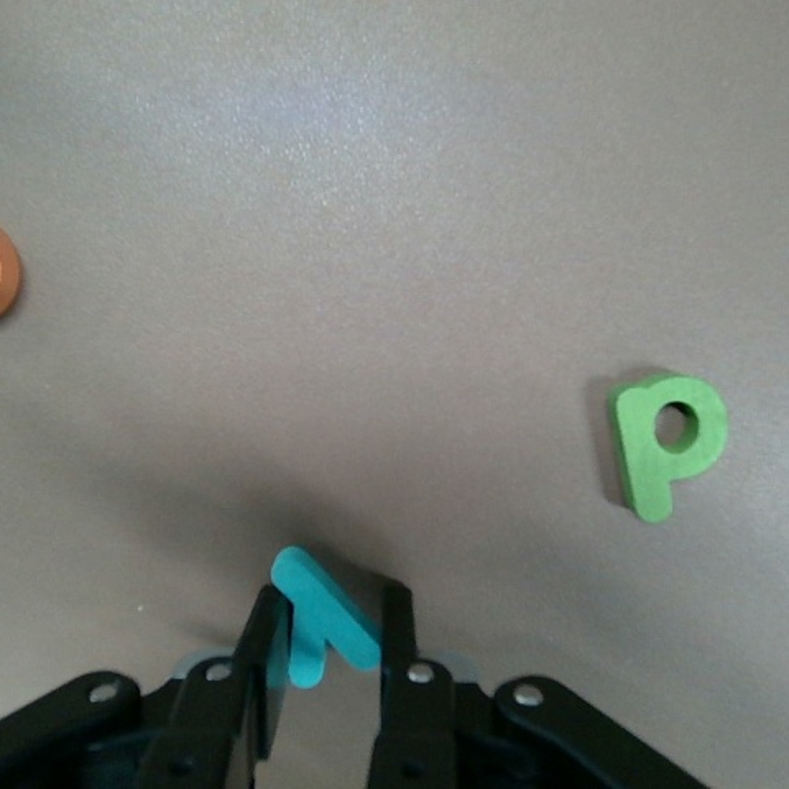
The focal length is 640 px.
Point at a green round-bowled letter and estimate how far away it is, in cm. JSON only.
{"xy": [651, 464], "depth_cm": 14.5}
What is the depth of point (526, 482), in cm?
15.4
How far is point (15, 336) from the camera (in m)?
0.150
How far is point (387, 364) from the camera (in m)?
0.150
